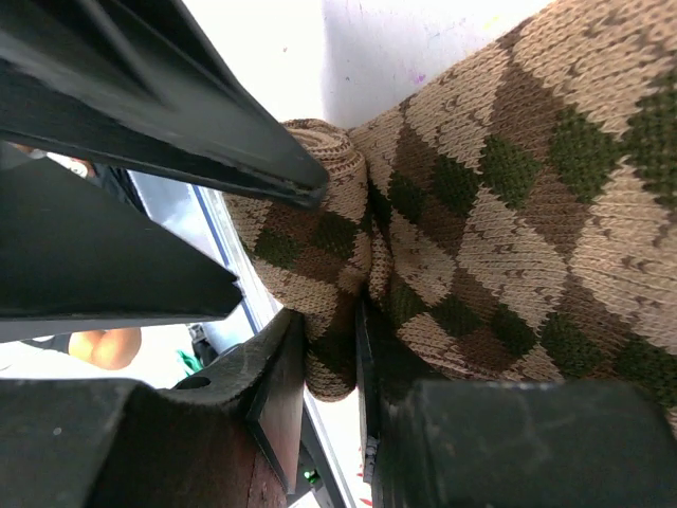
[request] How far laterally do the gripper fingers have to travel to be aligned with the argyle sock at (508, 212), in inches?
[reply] 1.5 inches right to line up with the argyle sock at (508, 212).
